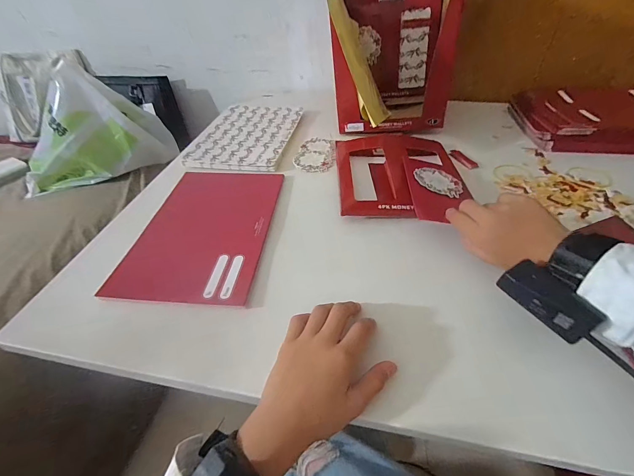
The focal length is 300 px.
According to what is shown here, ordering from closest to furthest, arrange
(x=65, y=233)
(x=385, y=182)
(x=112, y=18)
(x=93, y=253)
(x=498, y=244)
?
(x=498, y=244) → (x=93, y=253) → (x=385, y=182) → (x=65, y=233) → (x=112, y=18)

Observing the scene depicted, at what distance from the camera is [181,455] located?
21.8 cm

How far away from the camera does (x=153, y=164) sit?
778 mm

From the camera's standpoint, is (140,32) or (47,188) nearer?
(47,188)

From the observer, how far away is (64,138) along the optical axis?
64.4 cm

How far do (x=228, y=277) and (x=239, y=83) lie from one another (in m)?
0.676

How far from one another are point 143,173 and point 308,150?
45.2cm

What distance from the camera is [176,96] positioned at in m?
0.871

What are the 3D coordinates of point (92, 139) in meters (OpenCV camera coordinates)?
(-0.492, -0.215, 0.660)

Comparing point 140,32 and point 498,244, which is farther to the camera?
point 140,32

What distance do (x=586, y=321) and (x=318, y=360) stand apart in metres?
0.213

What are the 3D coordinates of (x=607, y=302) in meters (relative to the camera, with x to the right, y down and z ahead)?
(0.224, 0.050, 0.232)

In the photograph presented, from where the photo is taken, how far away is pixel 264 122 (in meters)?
0.654

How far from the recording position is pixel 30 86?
2.834ft

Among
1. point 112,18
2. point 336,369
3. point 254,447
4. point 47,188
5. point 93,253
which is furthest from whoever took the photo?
point 112,18

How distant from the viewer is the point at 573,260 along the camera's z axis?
25.7 centimetres

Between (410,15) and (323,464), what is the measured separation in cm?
79.0

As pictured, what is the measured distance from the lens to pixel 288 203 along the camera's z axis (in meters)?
0.455

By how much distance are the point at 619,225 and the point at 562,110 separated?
35.2 cm

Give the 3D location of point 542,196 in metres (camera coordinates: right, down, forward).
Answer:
(0.339, -0.062, 0.452)

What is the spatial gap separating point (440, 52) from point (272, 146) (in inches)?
13.14

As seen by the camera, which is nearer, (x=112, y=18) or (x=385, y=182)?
(x=385, y=182)

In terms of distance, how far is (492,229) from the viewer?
305mm
